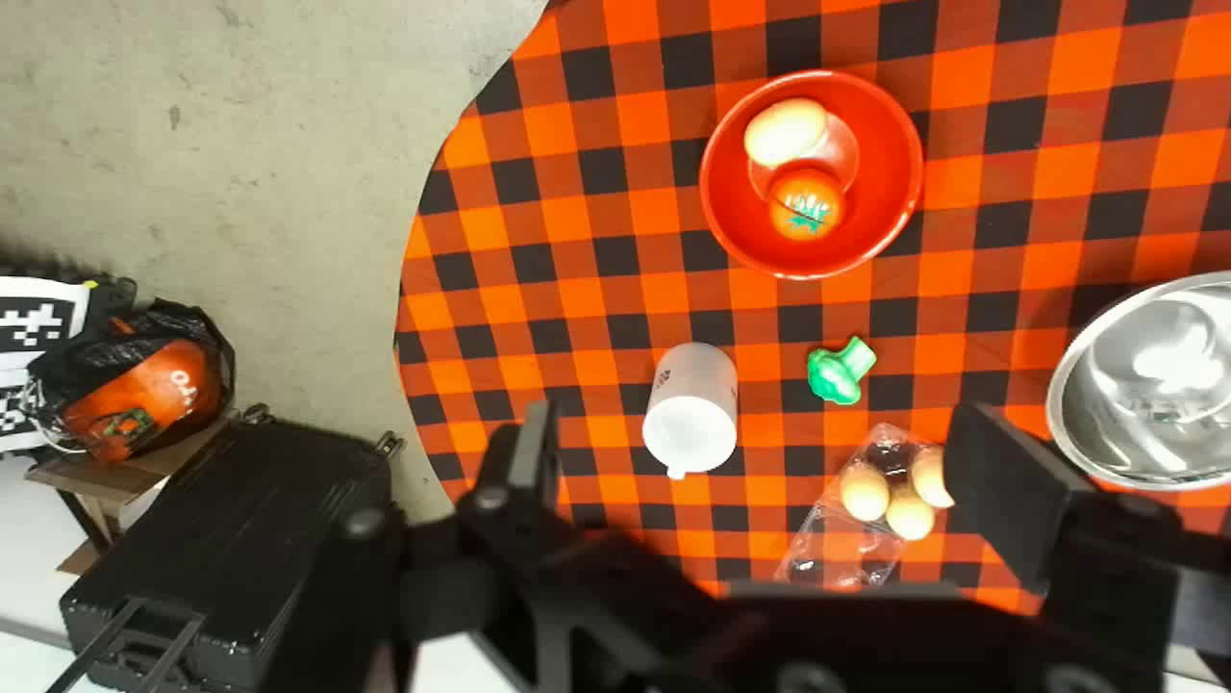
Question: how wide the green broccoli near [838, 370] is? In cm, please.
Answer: Something like 5.3 cm.

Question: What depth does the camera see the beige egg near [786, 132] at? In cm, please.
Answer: The camera is 54.1 cm from the beige egg near [786, 132].

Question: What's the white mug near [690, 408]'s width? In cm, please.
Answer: Best guess: 7.9 cm.

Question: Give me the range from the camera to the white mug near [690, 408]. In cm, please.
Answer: It's 61.6 cm away.

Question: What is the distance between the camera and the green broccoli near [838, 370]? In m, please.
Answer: It's 0.652 m away.

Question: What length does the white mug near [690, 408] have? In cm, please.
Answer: Roughly 13.0 cm.

